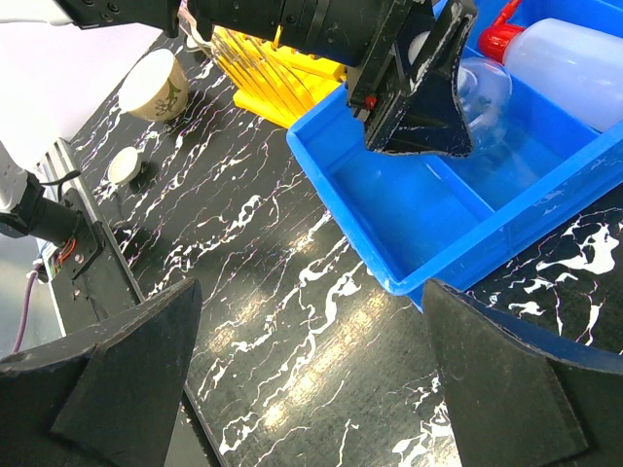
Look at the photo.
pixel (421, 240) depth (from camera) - 342 mm.
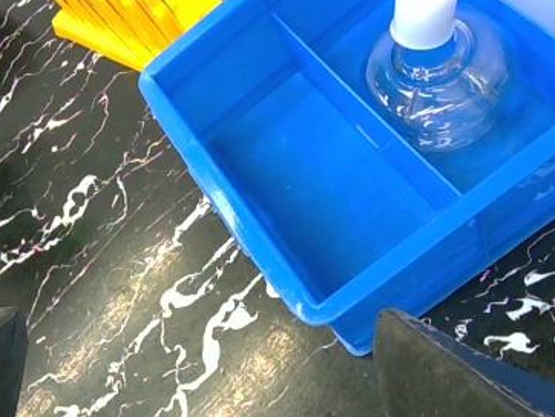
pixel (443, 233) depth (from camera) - 257 mm.
